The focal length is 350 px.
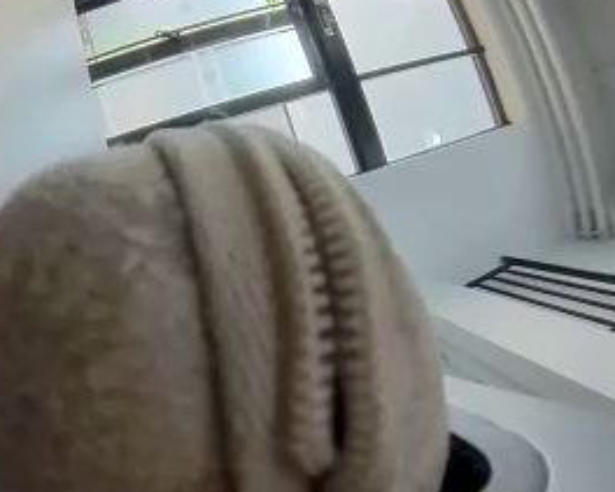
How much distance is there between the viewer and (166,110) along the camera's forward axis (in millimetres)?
2890

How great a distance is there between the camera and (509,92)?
3.510m

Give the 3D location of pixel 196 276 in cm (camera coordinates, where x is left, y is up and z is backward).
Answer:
(2.0, -0.6, -6.1)

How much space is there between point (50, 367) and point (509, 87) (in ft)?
14.623

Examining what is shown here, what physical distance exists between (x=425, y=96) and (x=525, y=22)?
1.369 m

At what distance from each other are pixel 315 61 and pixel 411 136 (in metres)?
1.196

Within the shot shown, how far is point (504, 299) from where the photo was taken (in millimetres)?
2671

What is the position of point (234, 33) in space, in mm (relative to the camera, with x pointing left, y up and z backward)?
(640, 2038, -2956)

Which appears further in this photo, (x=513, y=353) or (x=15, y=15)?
(x=513, y=353)

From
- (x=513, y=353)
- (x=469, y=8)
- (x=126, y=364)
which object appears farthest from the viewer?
(x=469, y=8)

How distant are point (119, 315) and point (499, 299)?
10.072 ft

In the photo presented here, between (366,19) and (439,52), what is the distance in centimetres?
86.8

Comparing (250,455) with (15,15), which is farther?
(15,15)

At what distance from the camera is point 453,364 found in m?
3.142

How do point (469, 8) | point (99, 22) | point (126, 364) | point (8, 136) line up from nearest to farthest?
point (126, 364) → point (8, 136) → point (99, 22) → point (469, 8)

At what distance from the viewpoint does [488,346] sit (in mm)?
2285

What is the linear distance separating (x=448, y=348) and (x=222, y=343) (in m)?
3.429

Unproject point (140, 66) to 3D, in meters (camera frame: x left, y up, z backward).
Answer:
(1.513, 1.682, -2.764)

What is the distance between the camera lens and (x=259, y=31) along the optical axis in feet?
9.896

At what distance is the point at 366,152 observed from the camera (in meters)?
3.326

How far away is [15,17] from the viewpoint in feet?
1.356

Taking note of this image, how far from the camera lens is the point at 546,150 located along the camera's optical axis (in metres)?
3.570

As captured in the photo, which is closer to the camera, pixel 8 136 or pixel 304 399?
pixel 304 399
